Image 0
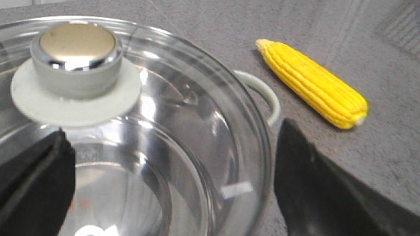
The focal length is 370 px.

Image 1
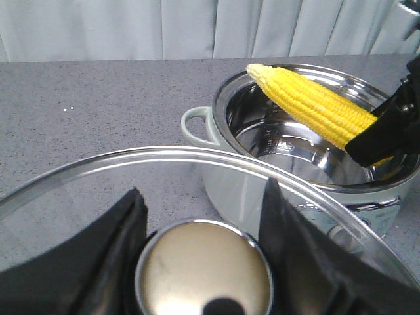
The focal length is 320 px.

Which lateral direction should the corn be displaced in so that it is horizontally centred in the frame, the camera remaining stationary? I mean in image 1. left
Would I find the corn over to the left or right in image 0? right
